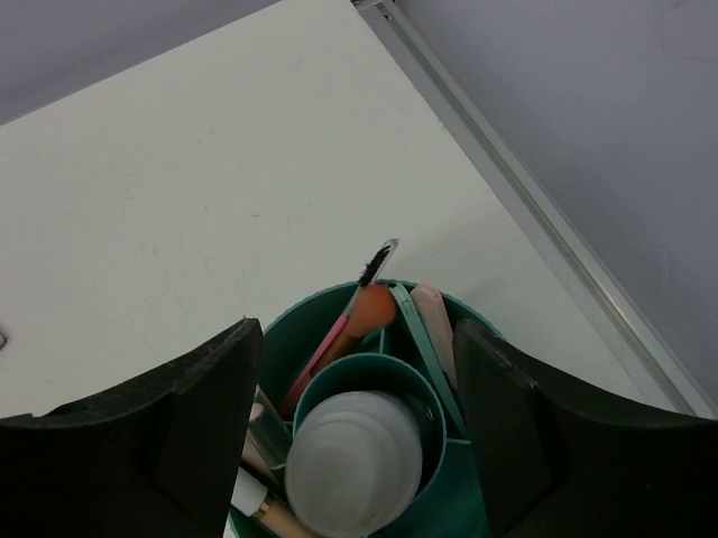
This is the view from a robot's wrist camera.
From the camera's view, which of the two is not the leftmost: the metal rail @ <527, 201> or the orange-brown stick @ <373, 312>? the metal rail
If the metal rail @ <527, 201> slid sideways at a constant speed, which way, left or right, would get it out of the photo later? left
